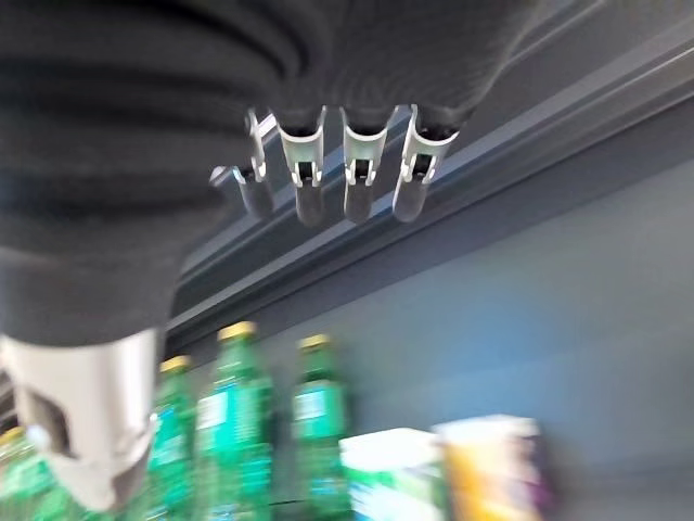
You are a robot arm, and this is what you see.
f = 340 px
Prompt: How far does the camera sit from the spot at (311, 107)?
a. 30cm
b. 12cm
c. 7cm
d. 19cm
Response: c

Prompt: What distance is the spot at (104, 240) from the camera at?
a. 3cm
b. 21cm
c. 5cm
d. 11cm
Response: c

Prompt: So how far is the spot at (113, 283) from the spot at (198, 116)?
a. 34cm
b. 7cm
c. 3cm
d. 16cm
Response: c

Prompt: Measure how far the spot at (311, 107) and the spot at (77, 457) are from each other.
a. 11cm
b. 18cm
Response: a

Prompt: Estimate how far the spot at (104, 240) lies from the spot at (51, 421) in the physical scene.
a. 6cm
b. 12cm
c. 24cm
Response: a

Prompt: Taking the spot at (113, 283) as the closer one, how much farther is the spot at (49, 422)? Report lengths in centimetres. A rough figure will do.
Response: 2cm

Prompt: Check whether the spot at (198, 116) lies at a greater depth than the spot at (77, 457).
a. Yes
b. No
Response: b

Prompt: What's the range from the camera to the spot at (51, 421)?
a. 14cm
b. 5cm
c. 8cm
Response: c

